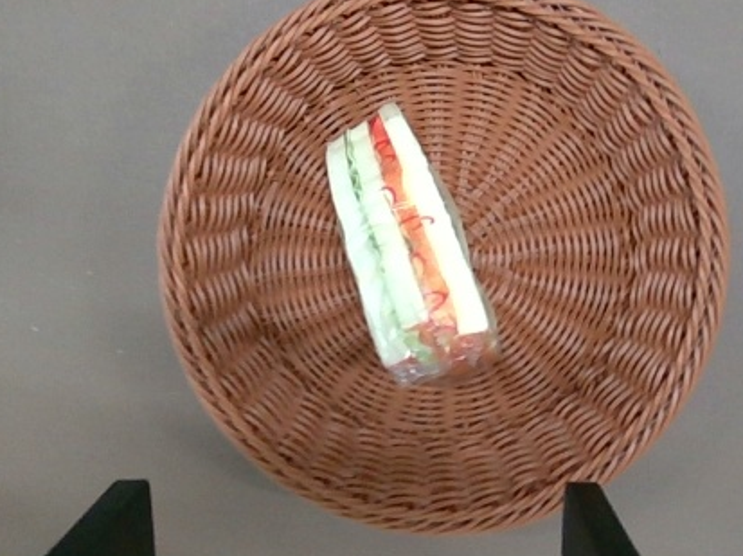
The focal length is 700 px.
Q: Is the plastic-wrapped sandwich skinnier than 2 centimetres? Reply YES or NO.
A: NO
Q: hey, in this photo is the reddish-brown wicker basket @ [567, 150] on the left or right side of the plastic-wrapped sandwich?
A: Right
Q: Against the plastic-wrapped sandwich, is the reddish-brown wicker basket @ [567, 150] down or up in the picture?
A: Up
